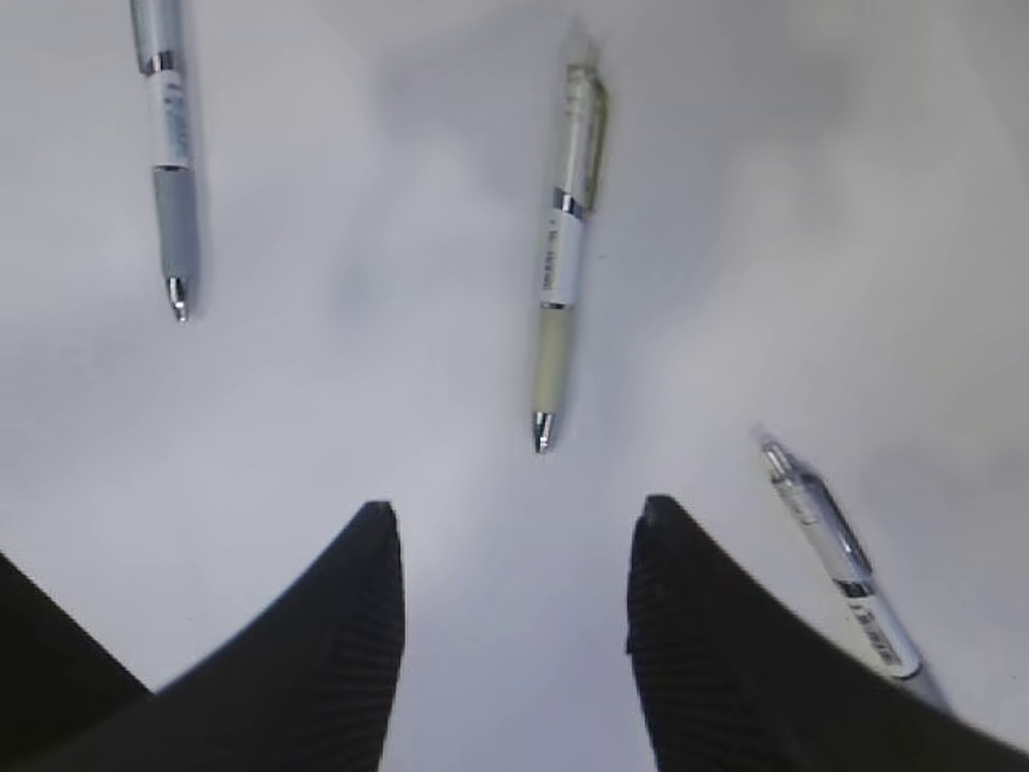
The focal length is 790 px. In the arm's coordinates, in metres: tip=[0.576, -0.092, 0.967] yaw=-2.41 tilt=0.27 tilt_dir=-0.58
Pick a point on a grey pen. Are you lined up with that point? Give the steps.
Grey pen: pixel (798, 486)
Where the gripper would land: (533, 348)
Offset right in the image ≈ 0.095 m
Offset up in the image ≈ -0.049 m
Image right, in the arm's axes = (cos(yaw), sin(yaw)) = (cos(-2.41), sin(-2.41)) = (-0.744, -0.668)
Image up, in the arm's axes = (-sin(yaw), cos(yaw)) = (0.668, -0.744)
Move = offset right × image right + offset up × image up = 0.095 × (-0.744, -0.668) + (-0.049) × (0.668, -0.744) = (-0.103, -0.027) m
Goal = tip + move = (0.576, -0.092) + (-0.103, -0.027) = (0.473, -0.119) m
Distance to move = √((-0.103)² + (-0.027)²) = 0.106 m
Lined up (within 0.02 m)? 0.106 ≥ 0.02, so no
